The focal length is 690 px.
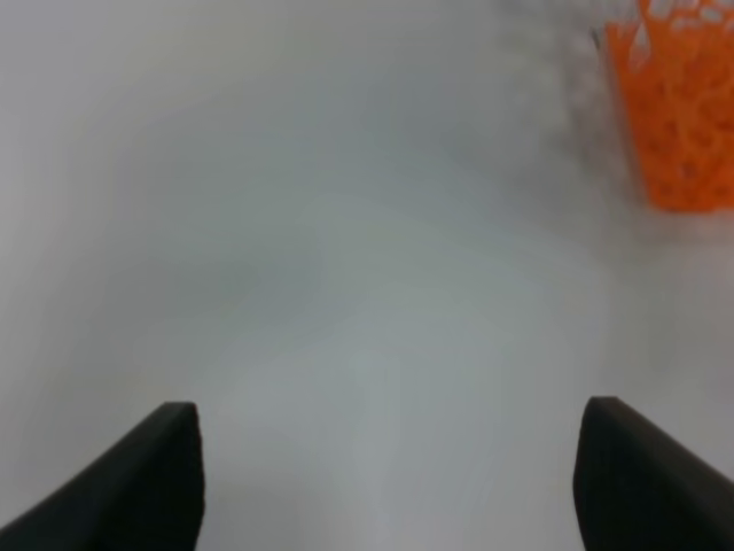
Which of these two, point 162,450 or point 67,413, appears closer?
point 162,450

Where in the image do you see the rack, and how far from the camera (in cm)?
[681,115], 40.3 cm

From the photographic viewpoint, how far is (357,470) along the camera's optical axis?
343 mm

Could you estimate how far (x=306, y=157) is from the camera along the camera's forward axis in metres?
0.44

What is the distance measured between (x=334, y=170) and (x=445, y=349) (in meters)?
0.14

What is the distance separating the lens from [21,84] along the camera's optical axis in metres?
0.46

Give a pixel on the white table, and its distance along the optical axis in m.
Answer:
(344, 287), 0.395 m

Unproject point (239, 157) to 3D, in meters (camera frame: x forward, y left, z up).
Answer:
(0.438, 0.084, 0.077)

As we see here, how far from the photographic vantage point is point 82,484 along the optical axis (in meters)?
0.09

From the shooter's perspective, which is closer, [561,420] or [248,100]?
[561,420]

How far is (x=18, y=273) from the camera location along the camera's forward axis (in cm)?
38.7

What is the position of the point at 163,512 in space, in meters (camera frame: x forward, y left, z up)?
(0.103, 0.031, -0.034)

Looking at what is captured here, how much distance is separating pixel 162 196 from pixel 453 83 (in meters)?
0.21

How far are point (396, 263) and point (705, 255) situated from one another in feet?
0.61

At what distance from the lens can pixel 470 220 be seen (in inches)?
16.70

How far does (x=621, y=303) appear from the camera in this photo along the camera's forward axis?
40.1 centimetres

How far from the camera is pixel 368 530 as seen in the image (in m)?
0.33

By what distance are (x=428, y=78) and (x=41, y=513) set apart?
0.44 m

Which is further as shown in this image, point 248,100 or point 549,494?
point 248,100
